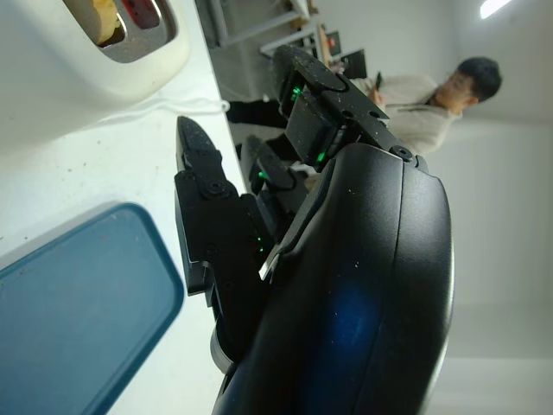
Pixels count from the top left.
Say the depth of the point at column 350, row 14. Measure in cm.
311.9 centimetres
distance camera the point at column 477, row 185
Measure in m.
2.962 metres
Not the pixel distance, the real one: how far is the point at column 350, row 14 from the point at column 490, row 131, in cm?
212.1 centimetres
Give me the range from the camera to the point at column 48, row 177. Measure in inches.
8.9 inches
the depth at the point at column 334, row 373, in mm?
49 millimetres
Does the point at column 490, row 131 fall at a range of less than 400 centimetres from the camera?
yep
